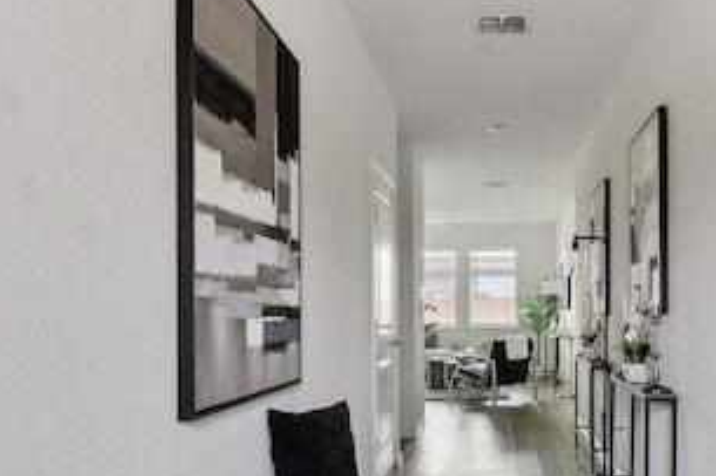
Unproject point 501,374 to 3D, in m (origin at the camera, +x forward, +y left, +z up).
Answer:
(9.15, -1.86, -1.77)

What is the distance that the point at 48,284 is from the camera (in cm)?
130

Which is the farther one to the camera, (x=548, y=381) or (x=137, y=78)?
(x=548, y=381)

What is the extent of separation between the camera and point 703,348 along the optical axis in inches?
103

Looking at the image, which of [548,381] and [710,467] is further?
[548,381]

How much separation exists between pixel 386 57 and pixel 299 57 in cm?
168

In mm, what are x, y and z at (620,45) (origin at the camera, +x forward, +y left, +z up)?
(4041, -1496, 1094)

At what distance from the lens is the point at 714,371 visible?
8.09 ft

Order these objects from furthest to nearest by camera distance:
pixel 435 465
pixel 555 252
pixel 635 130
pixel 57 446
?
1. pixel 555 252
2. pixel 435 465
3. pixel 635 130
4. pixel 57 446

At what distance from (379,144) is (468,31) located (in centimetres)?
101

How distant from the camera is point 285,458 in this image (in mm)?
2349

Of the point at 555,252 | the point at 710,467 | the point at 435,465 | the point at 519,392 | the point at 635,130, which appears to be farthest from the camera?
the point at 555,252

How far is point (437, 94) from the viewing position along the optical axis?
5.14 m

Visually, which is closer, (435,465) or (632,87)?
(632,87)

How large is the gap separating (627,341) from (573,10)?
1694 millimetres

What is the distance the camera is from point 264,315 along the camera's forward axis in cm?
225

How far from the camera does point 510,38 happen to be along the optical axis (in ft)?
13.3

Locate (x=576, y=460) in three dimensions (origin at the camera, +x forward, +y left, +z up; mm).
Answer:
(5106, -1623, -1666)

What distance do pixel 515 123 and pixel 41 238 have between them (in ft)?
16.0

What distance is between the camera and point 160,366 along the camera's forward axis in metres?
1.67

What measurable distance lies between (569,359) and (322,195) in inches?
295

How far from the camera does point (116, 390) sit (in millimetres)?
1492

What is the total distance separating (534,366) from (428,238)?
9.29 feet
